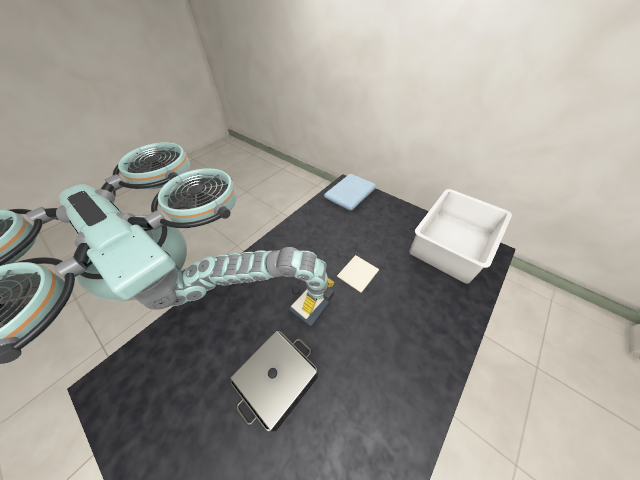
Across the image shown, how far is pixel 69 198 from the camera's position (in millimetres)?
743

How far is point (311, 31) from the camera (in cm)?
195.4

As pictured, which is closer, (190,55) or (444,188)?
(444,188)

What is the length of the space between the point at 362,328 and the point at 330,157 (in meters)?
2.172

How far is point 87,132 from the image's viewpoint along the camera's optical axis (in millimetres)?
2517

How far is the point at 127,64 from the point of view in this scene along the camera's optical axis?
250.6 cm

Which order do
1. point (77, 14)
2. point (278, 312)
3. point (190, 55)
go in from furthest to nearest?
point (190, 55) > point (77, 14) > point (278, 312)

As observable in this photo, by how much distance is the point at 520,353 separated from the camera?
1580mm

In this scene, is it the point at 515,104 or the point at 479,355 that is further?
the point at 479,355

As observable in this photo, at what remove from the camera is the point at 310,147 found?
9.177ft

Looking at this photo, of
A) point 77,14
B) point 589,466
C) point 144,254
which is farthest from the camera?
point 77,14

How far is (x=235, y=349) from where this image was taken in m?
0.918

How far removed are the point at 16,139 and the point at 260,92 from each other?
2.361 metres

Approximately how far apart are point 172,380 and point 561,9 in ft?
7.775

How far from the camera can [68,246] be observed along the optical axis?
2.317m

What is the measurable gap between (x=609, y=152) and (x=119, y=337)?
3.352 m

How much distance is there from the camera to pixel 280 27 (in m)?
2.112

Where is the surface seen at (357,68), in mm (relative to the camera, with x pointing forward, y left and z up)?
(1895, -305, 1396)

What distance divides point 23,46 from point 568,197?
14.412 feet

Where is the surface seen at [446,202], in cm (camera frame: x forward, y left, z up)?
(131.5, -71.5, 21.2)

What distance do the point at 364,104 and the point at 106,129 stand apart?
9.372 feet

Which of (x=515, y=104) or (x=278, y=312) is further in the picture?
(x=515, y=104)

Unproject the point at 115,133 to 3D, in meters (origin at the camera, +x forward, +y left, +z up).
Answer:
(2.697, 2.371, 1.235)
